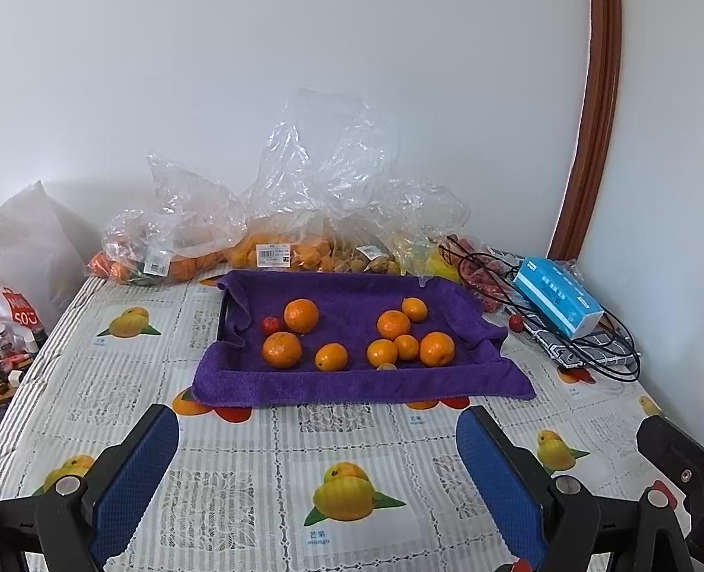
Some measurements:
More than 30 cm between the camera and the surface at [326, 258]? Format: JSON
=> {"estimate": true}
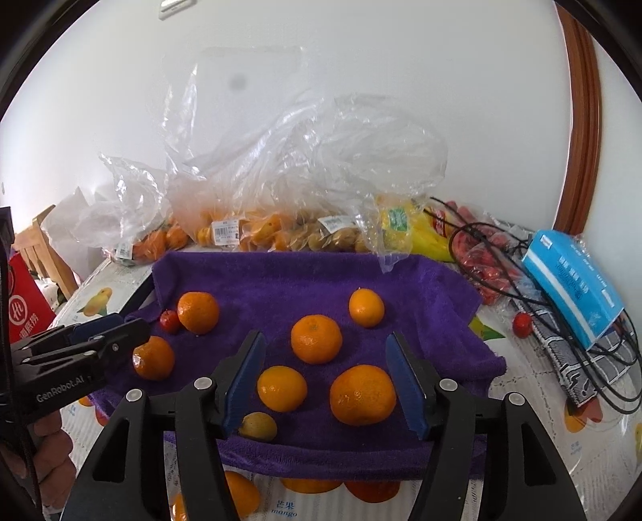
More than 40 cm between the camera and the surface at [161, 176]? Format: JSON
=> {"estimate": false}
